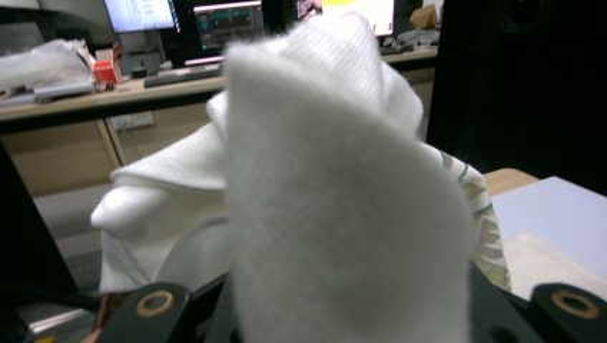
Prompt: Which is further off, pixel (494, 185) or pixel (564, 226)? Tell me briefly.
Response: Pixel (494, 185).

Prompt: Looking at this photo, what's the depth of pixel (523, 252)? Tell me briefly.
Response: Roughly 484 millimetres.

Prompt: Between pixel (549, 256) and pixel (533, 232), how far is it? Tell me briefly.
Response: The distance is about 64 millimetres.

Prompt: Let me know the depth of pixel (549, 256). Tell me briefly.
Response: I'd say 475 millimetres.

